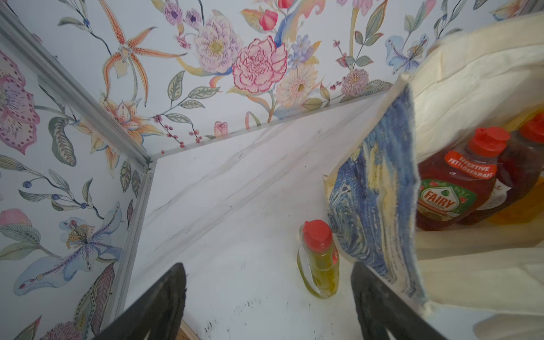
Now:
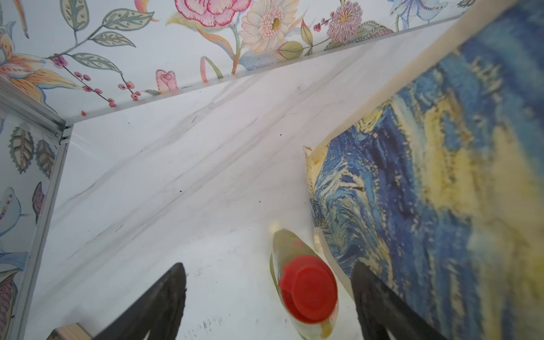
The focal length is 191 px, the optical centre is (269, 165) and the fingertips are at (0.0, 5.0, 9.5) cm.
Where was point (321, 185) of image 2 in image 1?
[333, 198]
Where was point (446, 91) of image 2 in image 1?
[376, 140]
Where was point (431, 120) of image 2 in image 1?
[372, 153]
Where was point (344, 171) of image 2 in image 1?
[344, 185]
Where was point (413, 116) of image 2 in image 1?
[368, 151]
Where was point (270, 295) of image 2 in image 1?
[297, 284]
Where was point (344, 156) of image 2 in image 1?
[345, 176]
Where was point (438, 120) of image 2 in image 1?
[374, 153]
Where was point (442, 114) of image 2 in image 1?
[375, 150]
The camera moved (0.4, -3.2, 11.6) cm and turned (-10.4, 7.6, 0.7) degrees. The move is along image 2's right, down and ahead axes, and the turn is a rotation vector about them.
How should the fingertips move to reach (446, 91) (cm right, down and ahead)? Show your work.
In image 1: (376, 140)
Lens distortion: small
With the camera's turn undone = (376, 140) rotated by (10.4, -7.6, -0.7) degrees = (348, 105)
Disparity in x = 348 − 446 = -98 px
Pixels from centre = 348 − 269 = 79 px
Depth = (focal length × move right − pixels from centre × move ahead) / disparity = (191 × 0.4 − 79 × 11.6) / (-98) = (76.4 − 916.4) / (-98) = -840 / (-98) = 8.6 cm
Right of the camera ≈ 8.0 cm
Down from the camera ≈ -3.1 cm
Offset = (right, down, depth) − fingertips = (8.0, -3.1, 8.6) − (0.0, 5.0, 9.5) = (8.0, -8.1, -0.9) cm
Between the fingers? no
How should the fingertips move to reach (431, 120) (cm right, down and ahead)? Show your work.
In image 1: (372, 153)
Lens distortion: small
With the camera's turn undone = (372, 153) rotated by (10.4, -7.6, -0.7) degrees = (343, 118)
Disparity in x = 343 − 431 = -88 px
Pixels from centre = 343 − 269 = 74 px
Depth = (focal length × move right − pixels from centre × move ahead) / disparity = (191 × 0.4 − 74 × 11.6) / (-88) = (76.4 − 858.4) / (-88) = -782 / (-88) = 8.9 cm
Right of the camera = (x − centre x) × depth / focal length = (431 − 269) × 8.9 / 191 = 7.5 cm
Down from the camera = (y − centre y) × depth / focal length = (120 − 165) × 8.9 / 191 = -2.1 cm
Offset = (right, down, depth) − fingertips = (7.5, -2.1, 8.9) − (0.0, 5.0, 9.5) = (7.5, -7.1, -0.6) cm
Between the fingers? no
